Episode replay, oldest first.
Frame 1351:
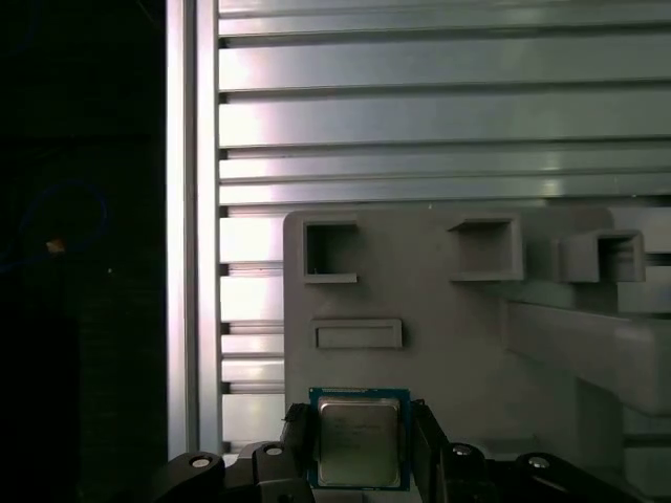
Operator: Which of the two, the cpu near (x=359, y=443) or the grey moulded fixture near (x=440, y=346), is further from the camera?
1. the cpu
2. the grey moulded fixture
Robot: 2.
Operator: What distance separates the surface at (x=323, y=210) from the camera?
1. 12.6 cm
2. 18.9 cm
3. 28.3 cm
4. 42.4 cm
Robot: 3.
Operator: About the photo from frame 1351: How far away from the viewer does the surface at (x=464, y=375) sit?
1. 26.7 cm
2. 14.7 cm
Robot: 1.
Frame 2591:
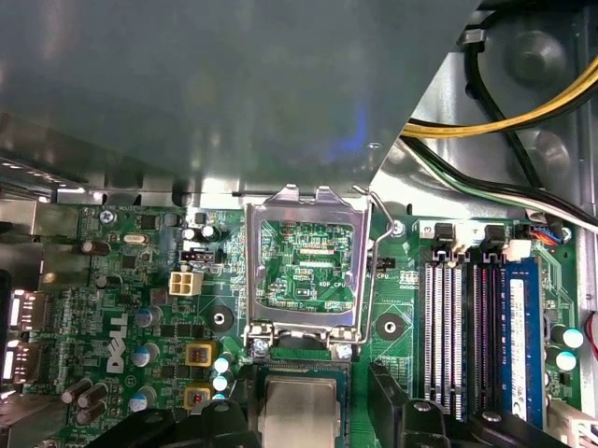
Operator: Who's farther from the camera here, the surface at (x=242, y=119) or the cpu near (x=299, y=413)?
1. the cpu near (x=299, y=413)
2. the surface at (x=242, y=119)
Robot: 1.
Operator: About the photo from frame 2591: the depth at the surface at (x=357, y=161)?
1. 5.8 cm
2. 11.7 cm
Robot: 2.
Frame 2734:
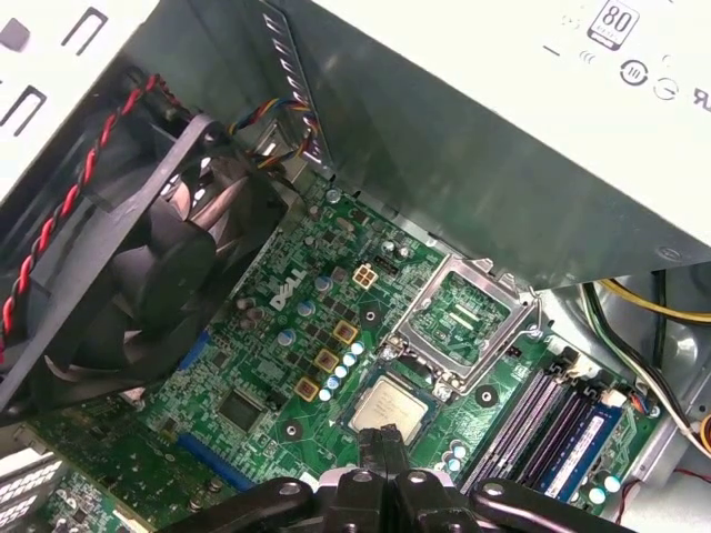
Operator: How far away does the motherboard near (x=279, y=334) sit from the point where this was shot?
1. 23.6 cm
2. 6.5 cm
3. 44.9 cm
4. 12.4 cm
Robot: 1.
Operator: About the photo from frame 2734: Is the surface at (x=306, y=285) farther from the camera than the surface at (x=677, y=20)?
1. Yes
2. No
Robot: 1.
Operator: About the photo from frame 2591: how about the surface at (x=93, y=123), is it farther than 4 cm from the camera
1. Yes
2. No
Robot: 1.
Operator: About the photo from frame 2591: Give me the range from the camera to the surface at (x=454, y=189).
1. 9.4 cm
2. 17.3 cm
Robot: 2.
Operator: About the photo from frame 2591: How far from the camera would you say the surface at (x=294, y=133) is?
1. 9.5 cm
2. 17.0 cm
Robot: 1.
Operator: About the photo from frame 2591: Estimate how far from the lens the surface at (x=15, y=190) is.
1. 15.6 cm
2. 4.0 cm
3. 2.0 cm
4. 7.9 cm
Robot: 1.
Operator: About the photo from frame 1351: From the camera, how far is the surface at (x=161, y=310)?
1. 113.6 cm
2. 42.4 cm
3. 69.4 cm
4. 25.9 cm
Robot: 1.
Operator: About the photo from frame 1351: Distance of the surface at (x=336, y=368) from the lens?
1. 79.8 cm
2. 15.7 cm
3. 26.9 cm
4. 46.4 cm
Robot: 3.
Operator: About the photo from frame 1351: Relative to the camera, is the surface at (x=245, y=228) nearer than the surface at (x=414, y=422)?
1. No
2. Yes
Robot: 1.
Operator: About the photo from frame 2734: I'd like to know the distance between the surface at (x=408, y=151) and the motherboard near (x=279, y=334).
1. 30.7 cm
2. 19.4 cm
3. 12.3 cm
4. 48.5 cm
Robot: 3.
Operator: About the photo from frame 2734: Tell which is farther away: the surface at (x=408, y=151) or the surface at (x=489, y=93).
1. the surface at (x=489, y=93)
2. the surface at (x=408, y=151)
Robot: 2.
